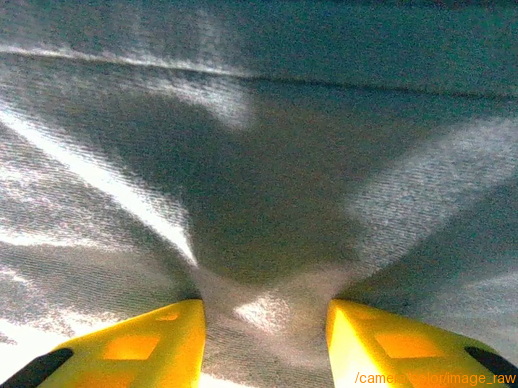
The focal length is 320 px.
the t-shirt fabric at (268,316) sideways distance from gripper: 1 millimetre right
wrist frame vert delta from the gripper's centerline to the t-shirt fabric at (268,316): 4 millimetres down
